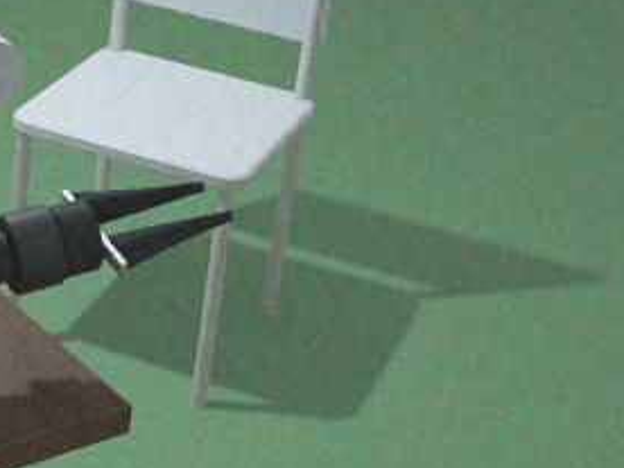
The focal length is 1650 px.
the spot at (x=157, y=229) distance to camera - 1.40 meters
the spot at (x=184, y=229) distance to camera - 1.41 meters
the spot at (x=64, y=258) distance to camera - 1.37 meters
